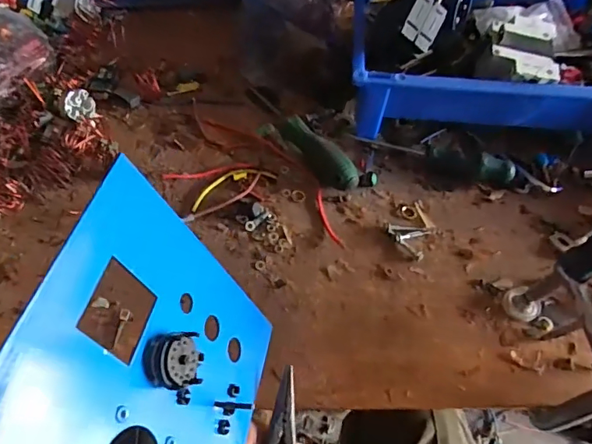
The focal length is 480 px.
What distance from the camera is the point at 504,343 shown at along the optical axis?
1.375ft

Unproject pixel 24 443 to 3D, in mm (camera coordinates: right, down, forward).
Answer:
(-91, 74, 154)

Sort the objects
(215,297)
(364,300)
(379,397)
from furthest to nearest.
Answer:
(364,300)
(379,397)
(215,297)

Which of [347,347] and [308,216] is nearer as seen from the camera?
[347,347]

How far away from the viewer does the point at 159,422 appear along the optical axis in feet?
0.689

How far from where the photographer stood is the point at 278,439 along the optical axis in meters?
0.277

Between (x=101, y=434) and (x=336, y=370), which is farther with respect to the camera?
(x=336, y=370)

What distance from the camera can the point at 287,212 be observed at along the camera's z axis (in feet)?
1.584

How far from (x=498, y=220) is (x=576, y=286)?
0.447 feet

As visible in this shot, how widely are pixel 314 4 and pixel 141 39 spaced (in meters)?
0.270

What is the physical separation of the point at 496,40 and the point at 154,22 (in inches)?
17.85

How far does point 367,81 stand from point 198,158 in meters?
0.195

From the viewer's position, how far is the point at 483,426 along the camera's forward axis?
108.3 cm

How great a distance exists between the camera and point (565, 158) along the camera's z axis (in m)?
0.523

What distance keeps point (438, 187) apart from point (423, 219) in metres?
0.047

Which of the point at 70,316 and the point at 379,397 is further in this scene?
the point at 379,397

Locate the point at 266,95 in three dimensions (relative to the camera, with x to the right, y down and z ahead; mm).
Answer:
(-36, -155, 584)

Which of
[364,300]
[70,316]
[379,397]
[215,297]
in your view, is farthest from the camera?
[364,300]

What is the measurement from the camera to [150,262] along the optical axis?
221 mm

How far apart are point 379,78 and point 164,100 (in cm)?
25.2

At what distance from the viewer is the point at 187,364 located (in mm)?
217

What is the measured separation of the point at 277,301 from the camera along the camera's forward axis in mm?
429

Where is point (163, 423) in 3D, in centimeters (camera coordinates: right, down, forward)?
(-6.0, 9.1, 21.3)
